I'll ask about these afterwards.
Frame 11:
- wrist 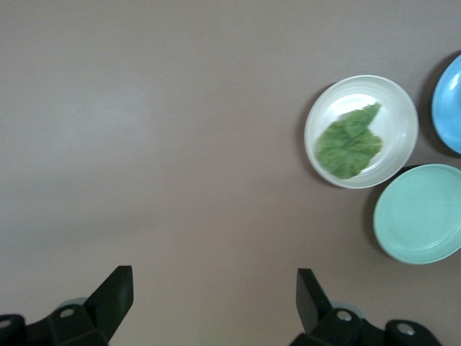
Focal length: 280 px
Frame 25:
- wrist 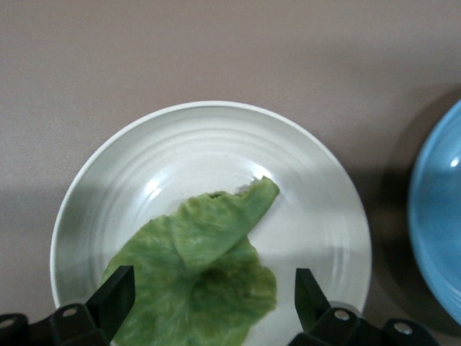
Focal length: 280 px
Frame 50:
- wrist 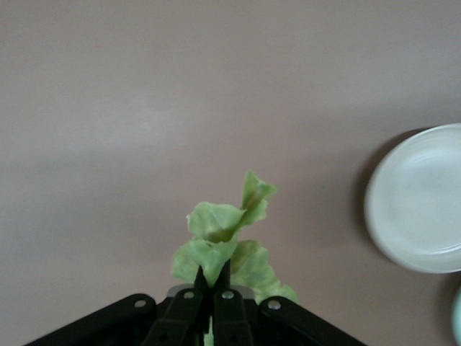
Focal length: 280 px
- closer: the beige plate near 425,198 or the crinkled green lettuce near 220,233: the crinkled green lettuce
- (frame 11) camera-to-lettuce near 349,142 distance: 50.0 centimeters
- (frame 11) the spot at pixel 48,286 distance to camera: 56.7 centimeters
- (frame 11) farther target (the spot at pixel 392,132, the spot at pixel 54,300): the spot at pixel 54,300
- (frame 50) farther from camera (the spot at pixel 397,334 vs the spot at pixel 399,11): the spot at pixel 397,334
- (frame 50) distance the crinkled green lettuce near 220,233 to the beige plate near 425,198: 34.3 centimeters
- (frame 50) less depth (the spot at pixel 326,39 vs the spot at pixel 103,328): the spot at pixel 103,328
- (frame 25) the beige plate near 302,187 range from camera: 18.0 centimeters
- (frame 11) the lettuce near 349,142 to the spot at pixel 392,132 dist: 8.0 centimeters
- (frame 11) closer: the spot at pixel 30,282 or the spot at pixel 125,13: the spot at pixel 125,13
